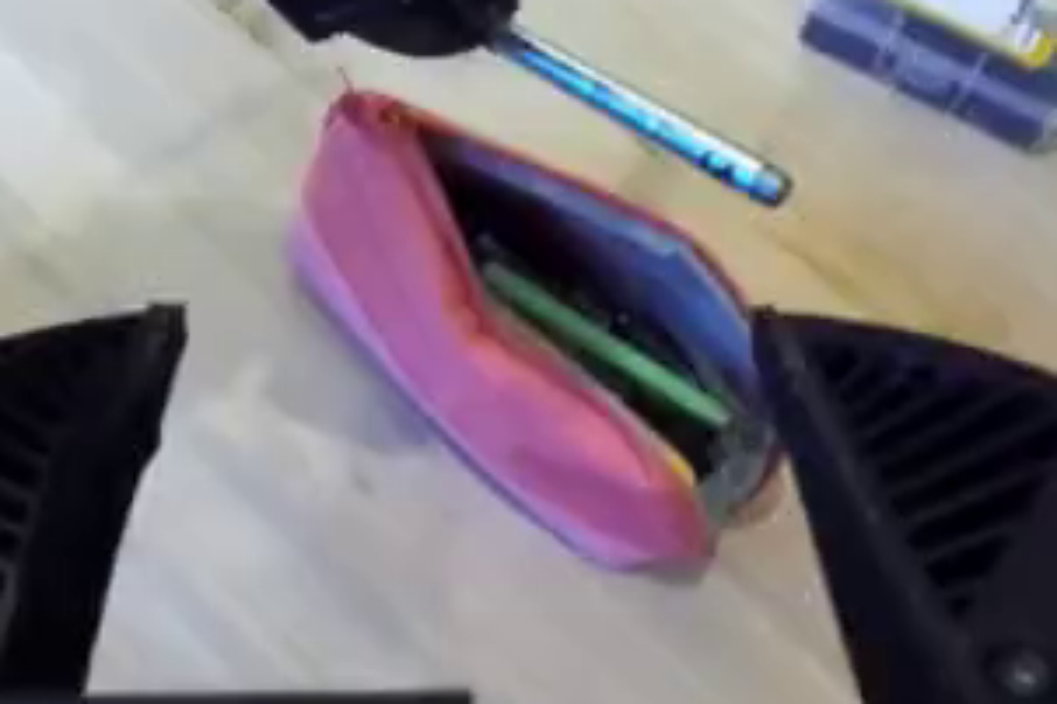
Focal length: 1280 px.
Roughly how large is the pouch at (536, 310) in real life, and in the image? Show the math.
Actual size ≈ 22.6 cm
Opposite edges: (328, 117), (747, 505)
Size in the image = √((747 − 328)² + (505 − 117)²) = 571 px
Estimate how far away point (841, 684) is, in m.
0.49
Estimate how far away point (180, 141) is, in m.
0.60
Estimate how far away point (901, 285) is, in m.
0.58
